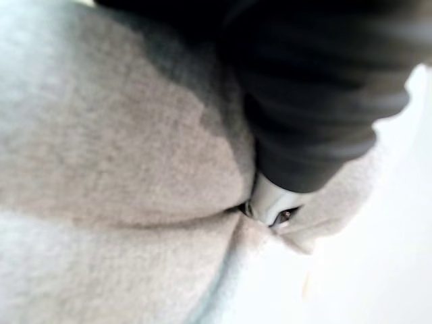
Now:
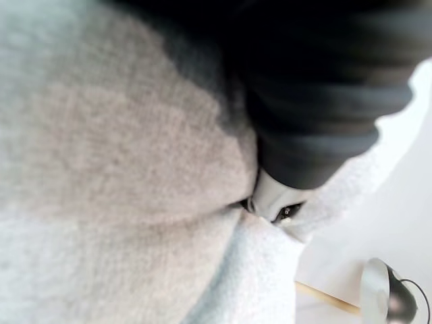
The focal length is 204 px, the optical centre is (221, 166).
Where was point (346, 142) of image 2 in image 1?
moved
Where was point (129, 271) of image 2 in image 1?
moved
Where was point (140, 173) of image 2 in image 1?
moved
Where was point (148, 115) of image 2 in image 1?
moved
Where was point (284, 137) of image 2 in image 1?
on the gripper
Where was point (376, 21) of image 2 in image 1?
on the gripper
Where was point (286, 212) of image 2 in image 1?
on the gripper
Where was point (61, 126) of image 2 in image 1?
moved
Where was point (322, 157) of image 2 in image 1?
on the gripper
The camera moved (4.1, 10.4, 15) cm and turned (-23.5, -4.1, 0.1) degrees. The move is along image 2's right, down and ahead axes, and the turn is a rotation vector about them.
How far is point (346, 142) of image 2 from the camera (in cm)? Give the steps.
In image 1: it moved, so can't triangulate
Depth ≈ 6.3 cm
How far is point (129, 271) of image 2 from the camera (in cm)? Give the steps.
In image 1: it moved, so can't triangulate
Depth ≈ 6.4 cm
